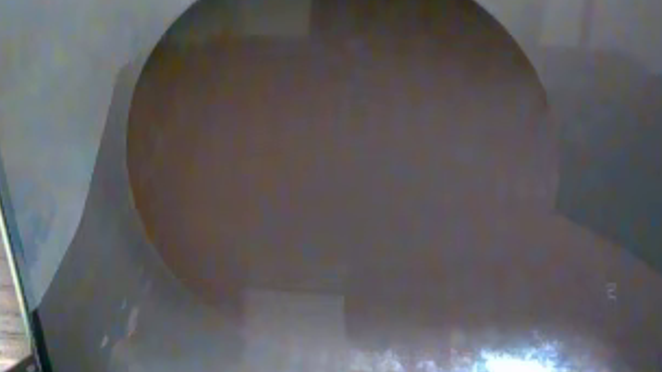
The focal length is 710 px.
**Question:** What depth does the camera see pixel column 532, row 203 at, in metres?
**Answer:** Approximately 0.076 m.

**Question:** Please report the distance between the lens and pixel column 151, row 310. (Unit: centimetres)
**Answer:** Close to 8.5 cm.

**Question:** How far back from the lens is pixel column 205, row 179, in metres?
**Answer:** Somewhere near 0.078 m.

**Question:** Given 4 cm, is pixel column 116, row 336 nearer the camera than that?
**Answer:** No

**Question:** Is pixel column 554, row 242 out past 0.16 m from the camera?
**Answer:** No

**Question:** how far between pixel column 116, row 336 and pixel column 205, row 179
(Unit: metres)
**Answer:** Just about 0.024 m.

